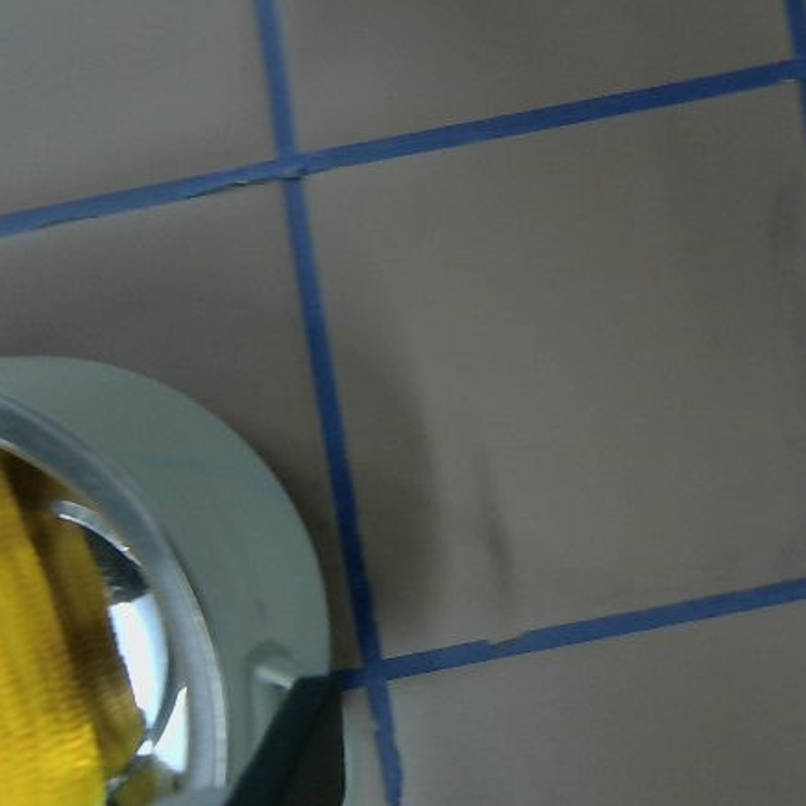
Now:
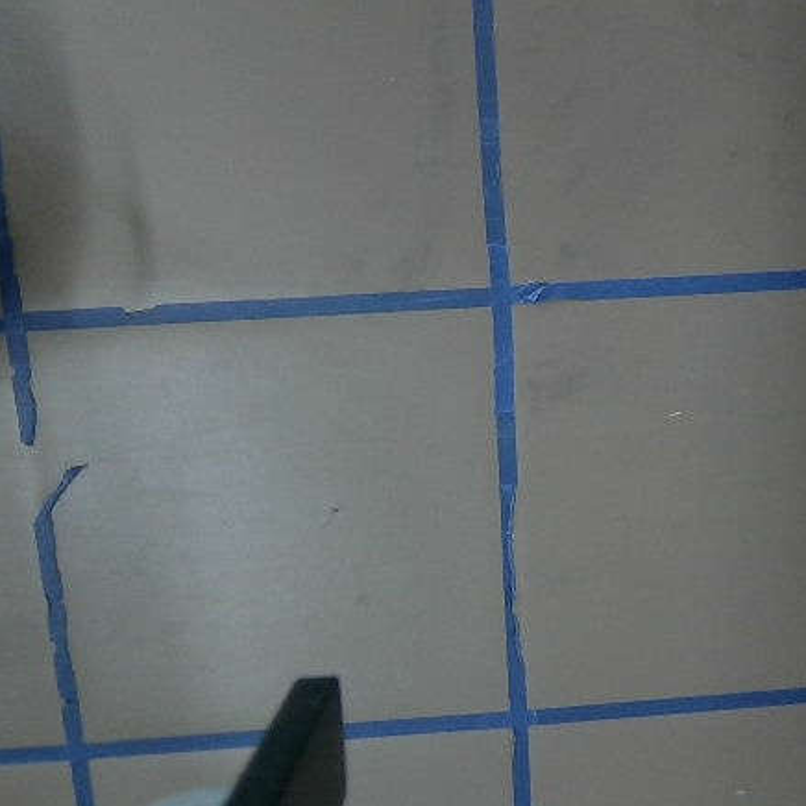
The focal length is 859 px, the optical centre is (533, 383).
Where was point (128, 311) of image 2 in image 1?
[493, 643]
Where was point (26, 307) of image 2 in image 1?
[386, 654]
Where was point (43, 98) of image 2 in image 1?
[393, 432]
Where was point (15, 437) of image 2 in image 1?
[381, 798]
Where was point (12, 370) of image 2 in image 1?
[374, 725]
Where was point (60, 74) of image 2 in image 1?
[409, 405]
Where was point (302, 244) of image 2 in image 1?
[674, 546]
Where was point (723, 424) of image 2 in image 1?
out of view
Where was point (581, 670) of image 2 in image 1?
out of view
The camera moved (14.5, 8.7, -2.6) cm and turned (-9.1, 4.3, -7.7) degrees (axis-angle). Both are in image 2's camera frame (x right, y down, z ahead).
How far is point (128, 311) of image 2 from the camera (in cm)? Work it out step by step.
Same point in image 1: (493, 643)
Lens distortion: small
Without the rotation = (493, 643) rotated by (9.1, -4.3, 7.7) degrees = (406, 490)
Parallax in x = 406 - 128 = 278 px
Pixels from centre = 406 - 533 = -127 px
Depth = (focal length * move right - pixels from centre * move ahead) / parallax = (859 * 14.5 - (-127) * (-2.6)) / 278 = (12455.5 - 330.2) / 278 = 12125.3 / 278 = 43.6 cm
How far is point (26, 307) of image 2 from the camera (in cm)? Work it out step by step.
Same point in image 1: (386, 654)
Lens distortion: small
Without the rotation = (386, 654) rotated by (9.1, -4.3, 7.7) degrees = (299, 488)
Parallax in x = 299 - 26 = 273 px
Pixels from centre = 299 - 533 = -234 px
Depth = (focal length * move right - pixels from centre * move ahead) / parallax = (859 * 14.5 - (-234) * (-2.6)) / 273 = (12455.5 - 608.4) / 273 = 11847.1 / 273 = 43.4 cm
